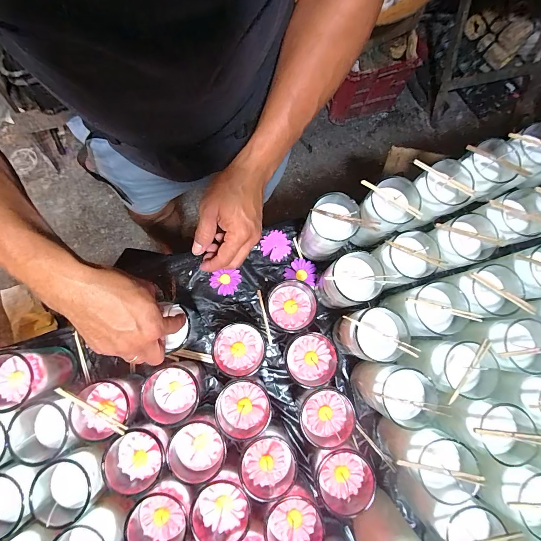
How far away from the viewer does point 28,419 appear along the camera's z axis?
0.38m

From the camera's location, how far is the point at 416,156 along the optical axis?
766 mm

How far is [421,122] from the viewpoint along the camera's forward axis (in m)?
1.33

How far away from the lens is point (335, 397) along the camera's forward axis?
39.8 centimetres

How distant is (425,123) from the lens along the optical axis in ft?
4.34

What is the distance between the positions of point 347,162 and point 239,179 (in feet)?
3.66

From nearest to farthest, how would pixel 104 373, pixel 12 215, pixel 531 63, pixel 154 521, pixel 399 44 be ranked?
pixel 12 215 → pixel 154 521 → pixel 104 373 → pixel 399 44 → pixel 531 63

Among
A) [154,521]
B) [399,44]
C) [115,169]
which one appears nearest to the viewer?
[154,521]

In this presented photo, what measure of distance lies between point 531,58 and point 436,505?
1.78 meters

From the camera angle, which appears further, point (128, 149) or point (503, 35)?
point (503, 35)

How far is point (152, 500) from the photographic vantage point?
0.36 m

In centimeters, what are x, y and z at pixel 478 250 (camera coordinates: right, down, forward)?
(29.2, -2.8, 40.9)

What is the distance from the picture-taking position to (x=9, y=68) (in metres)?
0.91

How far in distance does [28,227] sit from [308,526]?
0.46 m

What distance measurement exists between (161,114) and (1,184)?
16.5 cm

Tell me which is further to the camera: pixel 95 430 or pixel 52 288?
pixel 95 430

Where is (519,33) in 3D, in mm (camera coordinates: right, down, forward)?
(942, -898, 1104)

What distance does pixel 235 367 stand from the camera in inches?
15.62

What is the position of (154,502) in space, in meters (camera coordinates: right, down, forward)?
(-0.143, 0.285, 0.359)

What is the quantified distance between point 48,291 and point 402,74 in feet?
4.65

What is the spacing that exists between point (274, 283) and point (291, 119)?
249mm

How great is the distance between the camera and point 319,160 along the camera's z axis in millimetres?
1319

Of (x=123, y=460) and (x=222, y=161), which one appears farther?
(x=222, y=161)
